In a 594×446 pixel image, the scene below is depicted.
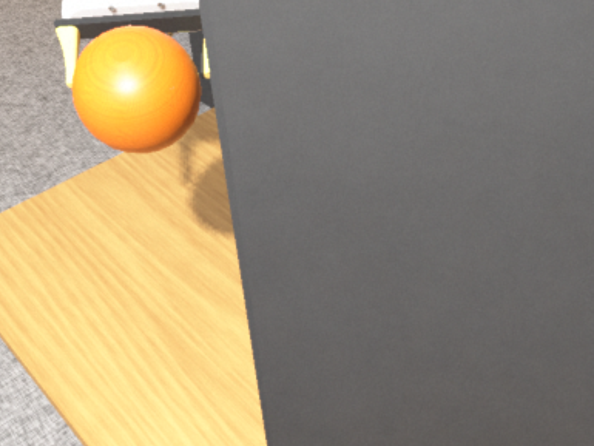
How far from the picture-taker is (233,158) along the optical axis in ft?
0.927

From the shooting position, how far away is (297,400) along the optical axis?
0.391 metres

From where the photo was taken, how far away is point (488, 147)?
0.253 meters

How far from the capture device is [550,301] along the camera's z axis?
29.7 cm

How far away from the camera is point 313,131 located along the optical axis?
0.870 feet

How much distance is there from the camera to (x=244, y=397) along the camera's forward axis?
0.606m
